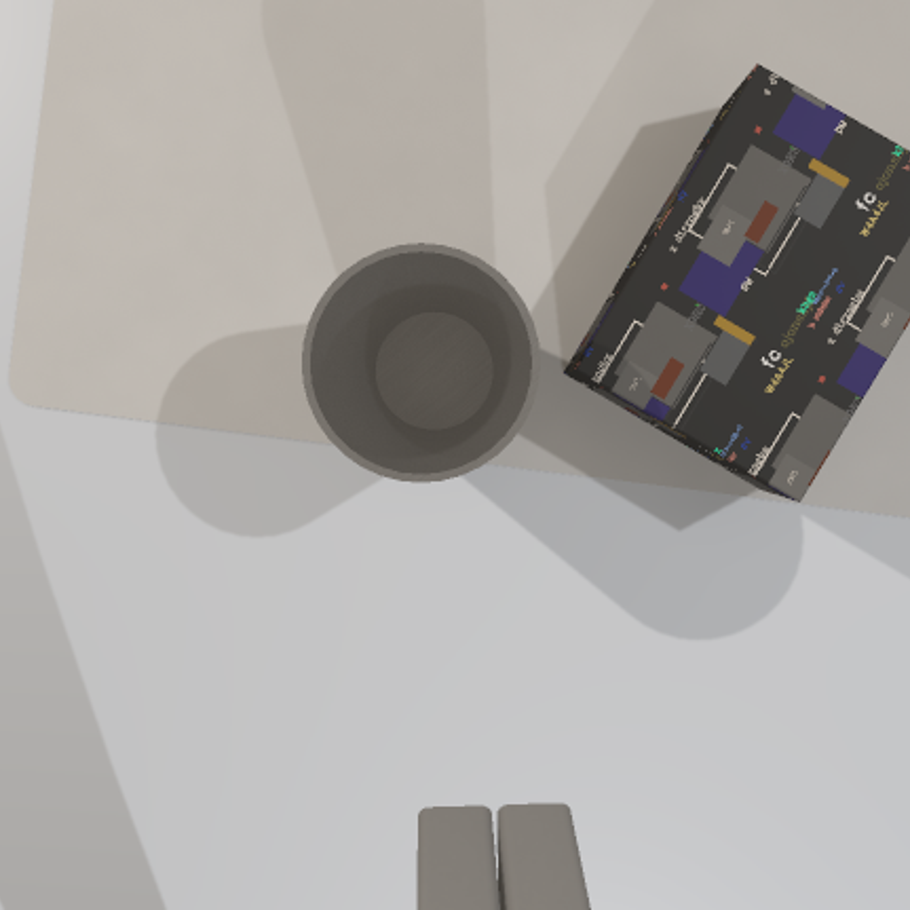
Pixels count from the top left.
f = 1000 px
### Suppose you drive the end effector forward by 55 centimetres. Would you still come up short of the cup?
No.

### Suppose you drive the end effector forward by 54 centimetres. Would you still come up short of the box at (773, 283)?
No.

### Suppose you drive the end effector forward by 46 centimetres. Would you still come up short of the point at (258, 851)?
No.

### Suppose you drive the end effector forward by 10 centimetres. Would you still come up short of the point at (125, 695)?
Yes.

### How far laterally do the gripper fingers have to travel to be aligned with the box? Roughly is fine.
Right 13 centimetres.

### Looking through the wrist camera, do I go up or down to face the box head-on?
Up.

